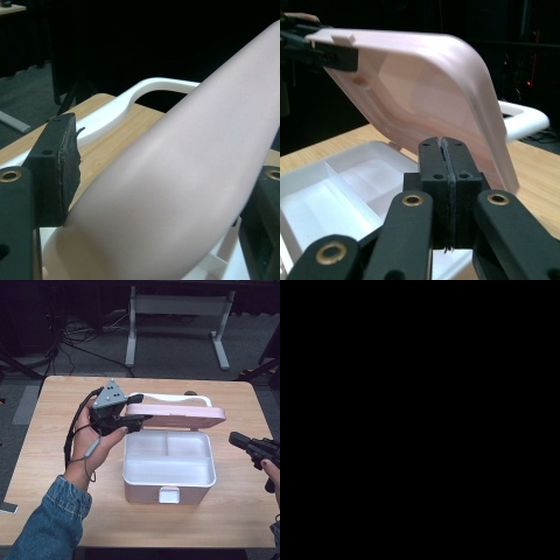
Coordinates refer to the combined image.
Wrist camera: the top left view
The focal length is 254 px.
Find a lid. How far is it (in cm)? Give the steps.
Pixel: (189, 162)
Opposite edges: (153, 126), (239, 212)
Apparent size = sqrt((239 - 153)^2 + (212 - 126)^2) = 122 px
Real size ≈ 3.3 cm
Distance = focal length * real size / apparent size = 254 * 3.3 / 122 = 6.9 cm
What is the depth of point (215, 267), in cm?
19.4
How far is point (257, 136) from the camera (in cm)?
7.7
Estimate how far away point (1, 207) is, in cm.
6.4
